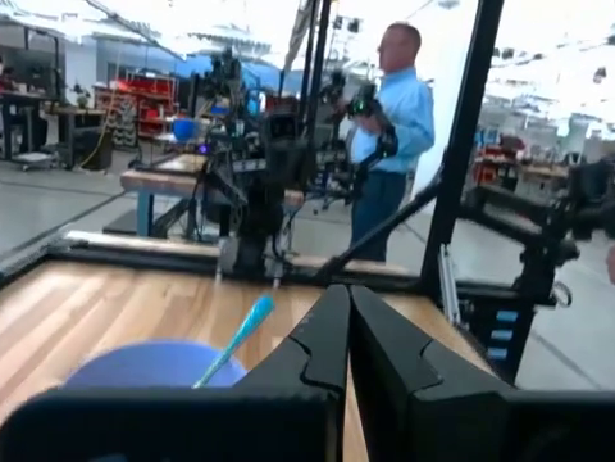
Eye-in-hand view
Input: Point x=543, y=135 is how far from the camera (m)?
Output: approximately 4.793m
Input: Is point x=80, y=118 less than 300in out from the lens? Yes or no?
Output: yes
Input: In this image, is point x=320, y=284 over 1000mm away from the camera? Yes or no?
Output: no
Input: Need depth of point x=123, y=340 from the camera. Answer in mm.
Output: approximately 549mm
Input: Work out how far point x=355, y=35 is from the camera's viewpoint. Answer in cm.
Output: approximately 465.5cm
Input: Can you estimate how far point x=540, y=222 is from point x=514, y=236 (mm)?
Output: approximately 66mm
